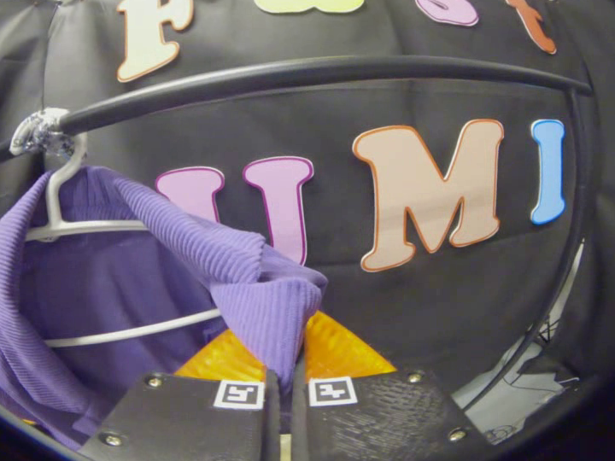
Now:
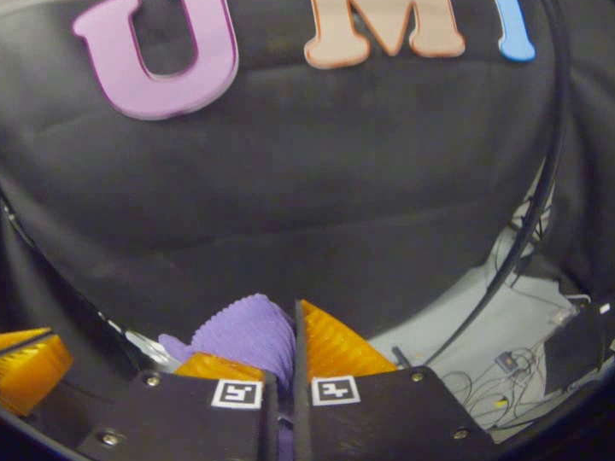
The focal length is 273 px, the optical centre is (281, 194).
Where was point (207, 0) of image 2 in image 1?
[286, 200]
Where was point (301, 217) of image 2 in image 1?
hidden
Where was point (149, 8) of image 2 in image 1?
[231, 189]
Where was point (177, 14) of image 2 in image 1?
[257, 203]
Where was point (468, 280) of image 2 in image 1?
[476, 382]
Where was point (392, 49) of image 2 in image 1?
[433, 248]
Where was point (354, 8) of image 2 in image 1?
[409, 218]
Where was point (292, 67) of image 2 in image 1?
[347, 265]
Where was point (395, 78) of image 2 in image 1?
[431, 269]
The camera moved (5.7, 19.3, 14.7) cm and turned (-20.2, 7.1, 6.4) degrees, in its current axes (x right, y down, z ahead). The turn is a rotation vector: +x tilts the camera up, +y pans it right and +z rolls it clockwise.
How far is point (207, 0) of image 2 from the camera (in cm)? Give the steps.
In image 1: (286, 200)
Lens distortion: too large to triangulate
Depth by eye ≈ 31.5 cm
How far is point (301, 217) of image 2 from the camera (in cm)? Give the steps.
In image 1: hidden, so can't triangulate
Depth by eye ≈ 53.6 cm
